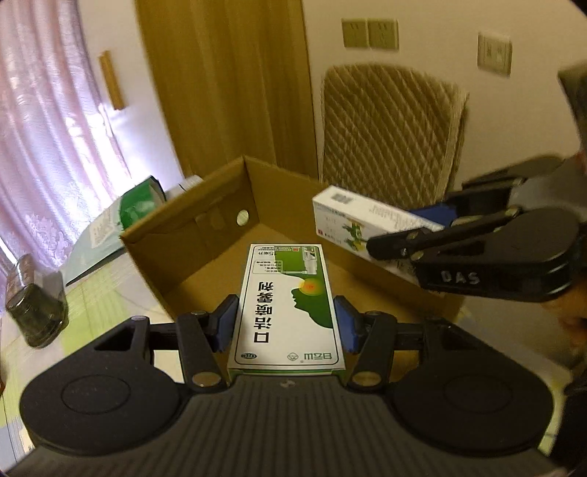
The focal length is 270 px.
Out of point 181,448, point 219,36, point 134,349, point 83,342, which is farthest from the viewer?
point 219,36

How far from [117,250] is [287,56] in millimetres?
683

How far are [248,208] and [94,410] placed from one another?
15.95 inches

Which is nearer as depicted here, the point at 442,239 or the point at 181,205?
the point at 442,239

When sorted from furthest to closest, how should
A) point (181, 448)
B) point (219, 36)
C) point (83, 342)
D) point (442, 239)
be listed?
point (219, 36)
point (83, 342)
point (442, 239)
point (181, 448)

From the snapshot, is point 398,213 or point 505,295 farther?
point 398,213

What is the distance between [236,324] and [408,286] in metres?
0.238

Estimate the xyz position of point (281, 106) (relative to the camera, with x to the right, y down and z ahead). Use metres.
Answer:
(-0.019, -0.383, 0.759)

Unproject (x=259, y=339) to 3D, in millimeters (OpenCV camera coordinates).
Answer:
(-14, 51, 124)

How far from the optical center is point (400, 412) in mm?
46

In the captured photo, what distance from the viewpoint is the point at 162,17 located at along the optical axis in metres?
0.396

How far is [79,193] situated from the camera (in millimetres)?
1058

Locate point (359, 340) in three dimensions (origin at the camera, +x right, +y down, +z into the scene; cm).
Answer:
(2.8, 4.2, 10.0)

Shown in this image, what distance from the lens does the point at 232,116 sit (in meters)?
0.652

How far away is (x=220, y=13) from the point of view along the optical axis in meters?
0.478

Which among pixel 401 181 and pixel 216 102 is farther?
pixel 401 181

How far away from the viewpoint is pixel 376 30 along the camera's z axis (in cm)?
54.1

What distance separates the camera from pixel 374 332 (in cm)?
8.5

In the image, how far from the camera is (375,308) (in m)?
0.321

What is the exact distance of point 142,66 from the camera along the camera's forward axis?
464 millimetres

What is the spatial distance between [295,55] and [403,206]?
0.551m

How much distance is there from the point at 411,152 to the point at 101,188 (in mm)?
1357

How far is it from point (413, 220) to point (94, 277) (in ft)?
1.709
